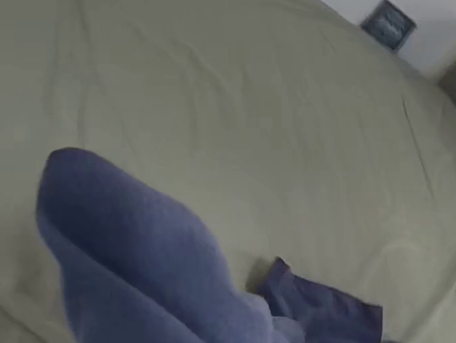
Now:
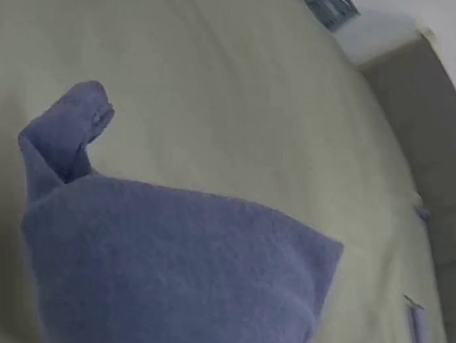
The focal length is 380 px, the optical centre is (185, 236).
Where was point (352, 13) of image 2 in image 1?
[410, 26]
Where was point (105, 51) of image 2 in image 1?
[77, 95]
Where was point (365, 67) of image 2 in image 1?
[438, 76]
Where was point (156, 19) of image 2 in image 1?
[132, 66]
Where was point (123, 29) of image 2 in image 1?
[96, 78]
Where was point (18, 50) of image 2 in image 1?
[11, 104]
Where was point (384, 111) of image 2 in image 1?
out of view
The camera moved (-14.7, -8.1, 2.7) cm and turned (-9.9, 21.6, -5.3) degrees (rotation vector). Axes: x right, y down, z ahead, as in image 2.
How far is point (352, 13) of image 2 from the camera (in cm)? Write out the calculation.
In image 1: (410, 26)
Lens distortion: too large to triangulate
Estimated depth ~ 111.4 cm
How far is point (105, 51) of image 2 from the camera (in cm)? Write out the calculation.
In image 1: (77, 95)
Lens distortion: too large to triangulate
Estimated depth ~ 22.2 cm
